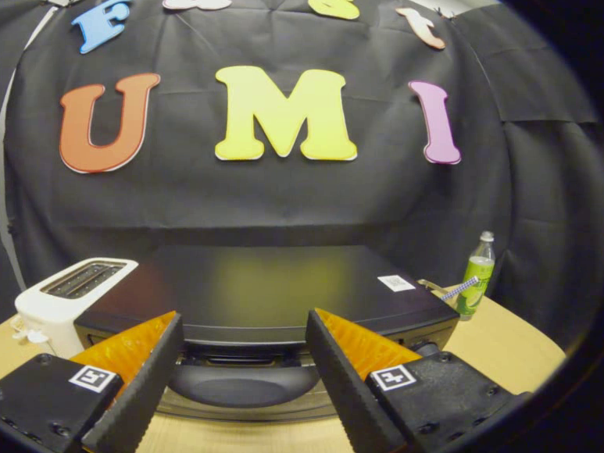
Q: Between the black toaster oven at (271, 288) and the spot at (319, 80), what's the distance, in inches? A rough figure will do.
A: Approximately 24 inches
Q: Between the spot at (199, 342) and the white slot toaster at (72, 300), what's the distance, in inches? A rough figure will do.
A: Approximately 8 inches
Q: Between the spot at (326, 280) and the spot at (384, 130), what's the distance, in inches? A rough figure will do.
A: Approximately 21 inches
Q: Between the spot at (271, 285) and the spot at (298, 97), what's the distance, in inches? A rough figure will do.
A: Approximately 21 inches
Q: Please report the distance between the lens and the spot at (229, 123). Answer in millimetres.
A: Approximately 522 millimetres
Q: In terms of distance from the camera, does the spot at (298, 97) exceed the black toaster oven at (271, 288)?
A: Yes
